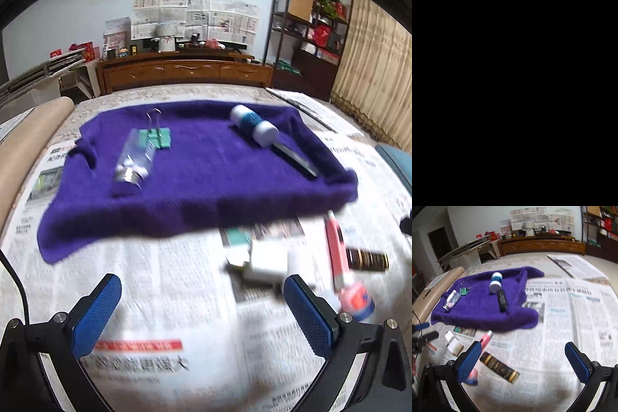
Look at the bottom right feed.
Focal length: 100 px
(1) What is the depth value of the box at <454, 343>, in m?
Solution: Its depth is about 0.175 metres.
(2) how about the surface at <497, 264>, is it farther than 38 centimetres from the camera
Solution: Yes
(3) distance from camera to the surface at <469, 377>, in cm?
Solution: The camera is 13.0 centimetres from the surface at <469, 377>.
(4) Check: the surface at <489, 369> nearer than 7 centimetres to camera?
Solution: No
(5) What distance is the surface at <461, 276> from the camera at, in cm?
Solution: Estimated at 52.6 centimetres.
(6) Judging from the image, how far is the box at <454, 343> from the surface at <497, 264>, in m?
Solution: Roughly 0.453 metres in a straight line.
